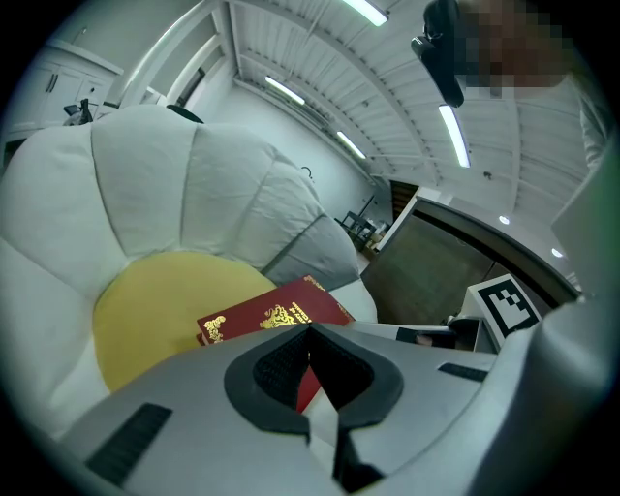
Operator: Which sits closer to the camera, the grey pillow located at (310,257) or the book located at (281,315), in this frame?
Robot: book
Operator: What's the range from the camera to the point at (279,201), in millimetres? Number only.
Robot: 396
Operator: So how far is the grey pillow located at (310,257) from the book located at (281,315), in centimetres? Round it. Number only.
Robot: 21
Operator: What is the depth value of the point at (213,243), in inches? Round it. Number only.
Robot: 13
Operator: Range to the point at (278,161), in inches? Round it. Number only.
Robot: 17
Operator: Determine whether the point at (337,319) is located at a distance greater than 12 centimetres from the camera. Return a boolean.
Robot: true
